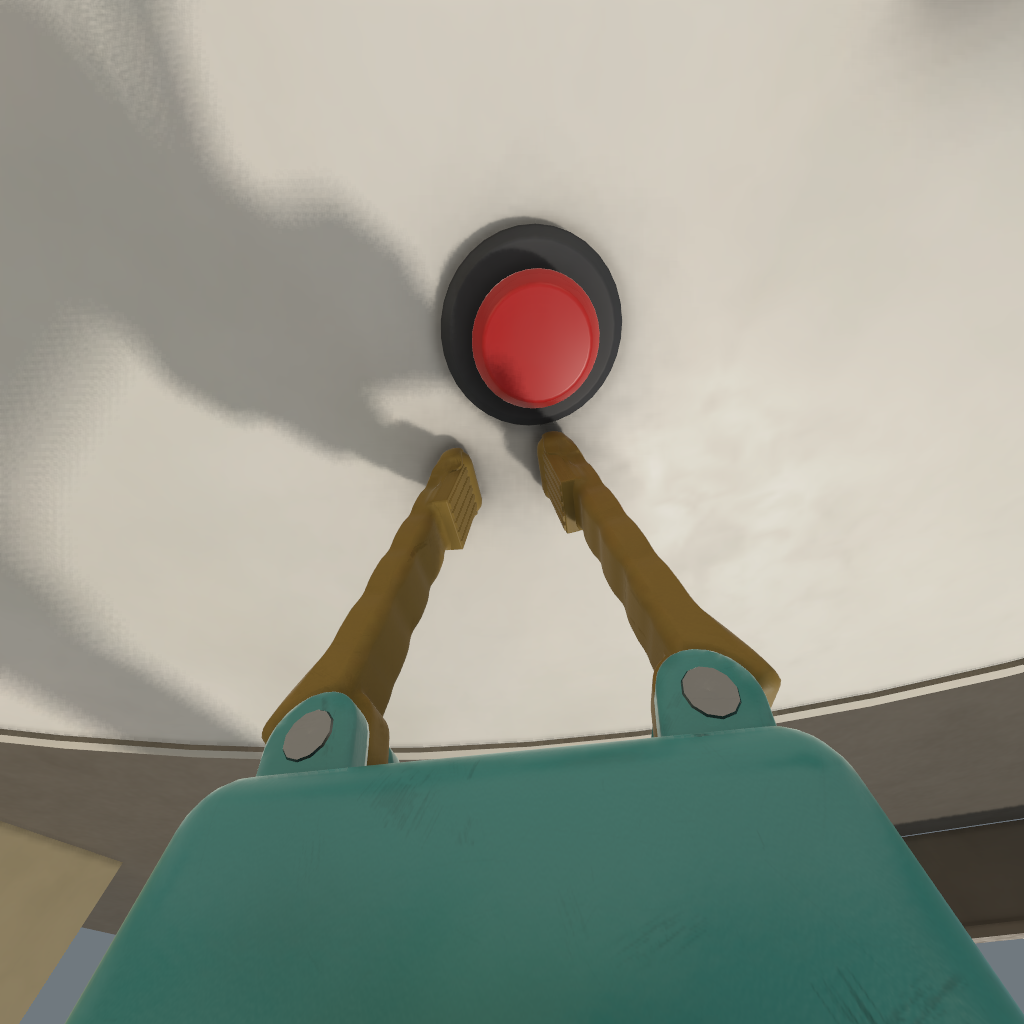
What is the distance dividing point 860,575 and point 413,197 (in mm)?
306

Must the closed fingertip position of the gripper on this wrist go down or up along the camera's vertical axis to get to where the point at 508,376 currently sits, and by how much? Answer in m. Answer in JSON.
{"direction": "up", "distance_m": 0.027}

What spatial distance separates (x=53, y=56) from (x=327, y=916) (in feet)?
0.716

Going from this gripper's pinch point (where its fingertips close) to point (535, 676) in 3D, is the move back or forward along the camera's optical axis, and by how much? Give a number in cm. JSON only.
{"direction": "forward", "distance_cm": 9.5}

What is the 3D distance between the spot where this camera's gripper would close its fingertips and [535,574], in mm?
71

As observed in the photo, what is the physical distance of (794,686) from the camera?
28.9 cm

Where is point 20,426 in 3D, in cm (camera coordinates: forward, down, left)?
(16.1, -3.8, 21.6)

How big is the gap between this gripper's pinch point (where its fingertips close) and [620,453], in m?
0.055

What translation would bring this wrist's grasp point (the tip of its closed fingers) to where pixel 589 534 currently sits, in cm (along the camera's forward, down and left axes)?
(-4.7, 2.7, -2.9)

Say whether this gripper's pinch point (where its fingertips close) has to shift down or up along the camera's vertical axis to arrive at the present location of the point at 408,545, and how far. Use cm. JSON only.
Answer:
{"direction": "down", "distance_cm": 3.0}

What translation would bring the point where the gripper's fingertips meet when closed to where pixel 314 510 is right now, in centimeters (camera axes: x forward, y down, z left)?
(1.2, 1.8, 10.0)

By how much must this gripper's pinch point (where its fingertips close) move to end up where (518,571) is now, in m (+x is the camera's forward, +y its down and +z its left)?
(0.039, 0.054, -0.006)

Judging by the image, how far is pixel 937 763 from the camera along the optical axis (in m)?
2.081

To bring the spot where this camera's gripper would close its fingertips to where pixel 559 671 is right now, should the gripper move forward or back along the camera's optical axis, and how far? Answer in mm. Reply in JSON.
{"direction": "forward", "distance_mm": 92}

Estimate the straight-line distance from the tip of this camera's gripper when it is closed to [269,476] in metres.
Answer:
0.116

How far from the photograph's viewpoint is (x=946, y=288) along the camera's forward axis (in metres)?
0.144

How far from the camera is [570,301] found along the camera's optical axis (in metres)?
0.114

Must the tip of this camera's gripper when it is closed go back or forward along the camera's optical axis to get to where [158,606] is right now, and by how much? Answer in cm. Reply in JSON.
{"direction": "forward", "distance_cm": 4.5}

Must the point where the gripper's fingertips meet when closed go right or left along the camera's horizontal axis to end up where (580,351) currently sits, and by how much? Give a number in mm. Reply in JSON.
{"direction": "right", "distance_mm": 25}

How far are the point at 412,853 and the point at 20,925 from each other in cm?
407.9
